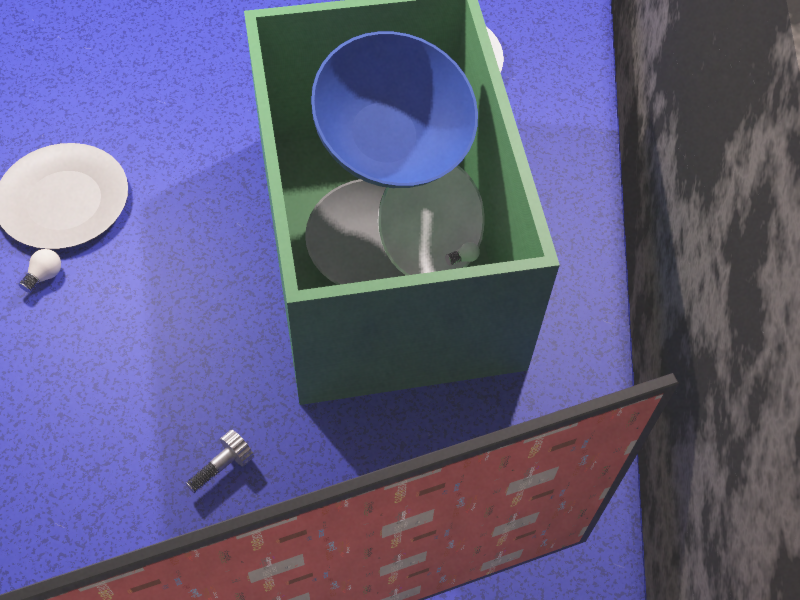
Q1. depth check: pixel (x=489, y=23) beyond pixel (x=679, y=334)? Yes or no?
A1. yes

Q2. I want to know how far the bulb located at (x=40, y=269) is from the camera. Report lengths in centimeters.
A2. About 119.0 cm from the camera.

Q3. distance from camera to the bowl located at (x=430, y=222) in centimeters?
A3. Maybe 120.1 cm.

